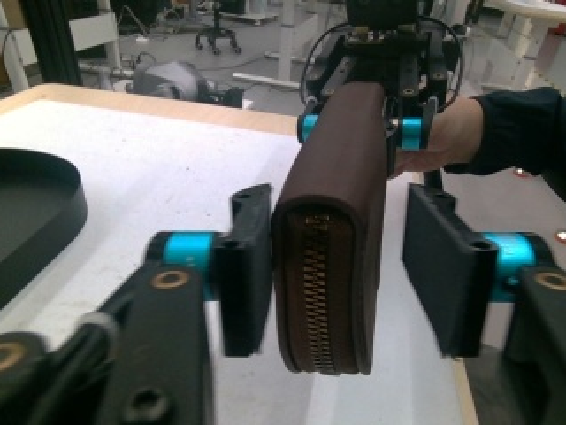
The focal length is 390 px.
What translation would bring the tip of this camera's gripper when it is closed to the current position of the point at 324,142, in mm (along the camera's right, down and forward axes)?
(-3, -30, 10)

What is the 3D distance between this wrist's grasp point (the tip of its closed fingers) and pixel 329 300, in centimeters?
2.3

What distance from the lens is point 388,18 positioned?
230 millimetres

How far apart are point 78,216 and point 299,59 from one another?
3008 millimetres

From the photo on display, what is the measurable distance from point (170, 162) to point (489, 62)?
10.921 feet

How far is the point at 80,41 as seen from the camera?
208.6 centimetres

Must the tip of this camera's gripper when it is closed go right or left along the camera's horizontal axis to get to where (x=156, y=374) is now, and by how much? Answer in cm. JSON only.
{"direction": "left", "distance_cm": 3.4}

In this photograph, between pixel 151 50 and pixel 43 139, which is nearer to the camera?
pixel 43 139

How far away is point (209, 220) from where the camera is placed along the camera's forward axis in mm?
341

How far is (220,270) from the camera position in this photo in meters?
0.083

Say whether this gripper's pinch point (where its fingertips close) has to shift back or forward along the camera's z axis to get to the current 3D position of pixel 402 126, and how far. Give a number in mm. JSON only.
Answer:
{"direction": "forward", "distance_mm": 70}

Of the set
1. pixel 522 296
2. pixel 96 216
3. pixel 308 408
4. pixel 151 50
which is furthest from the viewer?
pixel 151 50

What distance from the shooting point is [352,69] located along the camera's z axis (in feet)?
0.741

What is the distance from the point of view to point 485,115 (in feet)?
0.998

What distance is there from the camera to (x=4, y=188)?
0.357 m

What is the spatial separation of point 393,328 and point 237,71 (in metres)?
2.798

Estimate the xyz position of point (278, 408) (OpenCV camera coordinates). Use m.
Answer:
(-0.002, 0.106, 0.208)

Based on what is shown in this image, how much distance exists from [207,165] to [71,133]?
173 millimetres

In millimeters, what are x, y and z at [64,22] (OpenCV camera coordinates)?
(-640, -560, 1161)

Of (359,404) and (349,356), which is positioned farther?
(359,404)

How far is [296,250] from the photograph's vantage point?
9.4 cm

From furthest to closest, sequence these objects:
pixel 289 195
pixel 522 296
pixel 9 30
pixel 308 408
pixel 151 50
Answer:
pixel 151 50, pixel 9 30, pixel 308 408, pixel 289 195, pixel 522 296

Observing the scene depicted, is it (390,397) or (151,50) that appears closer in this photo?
(390,397)

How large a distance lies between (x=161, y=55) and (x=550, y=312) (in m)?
3.290

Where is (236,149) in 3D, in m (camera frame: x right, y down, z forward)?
(-0.054, -0.074, 0.454)

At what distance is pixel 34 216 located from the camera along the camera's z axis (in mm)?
328

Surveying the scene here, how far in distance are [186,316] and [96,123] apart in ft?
1.605
